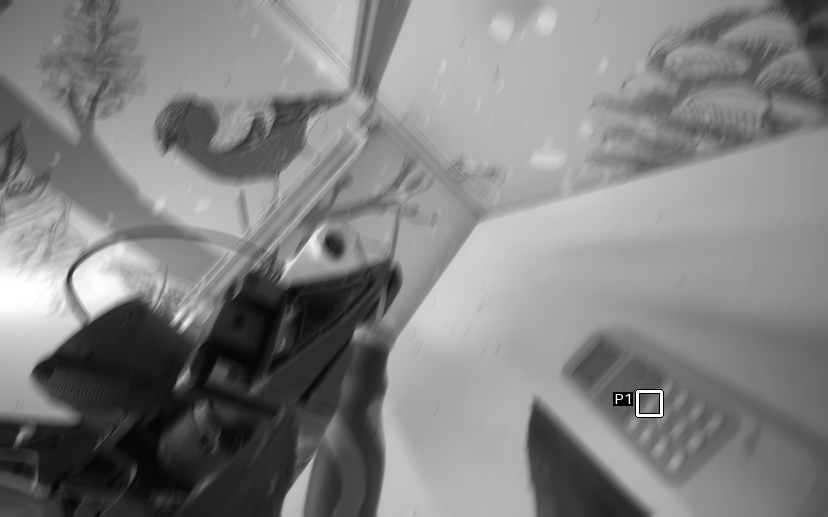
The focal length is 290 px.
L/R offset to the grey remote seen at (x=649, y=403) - 15 centimetres to the right
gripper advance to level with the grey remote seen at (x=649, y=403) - 6 centimetres
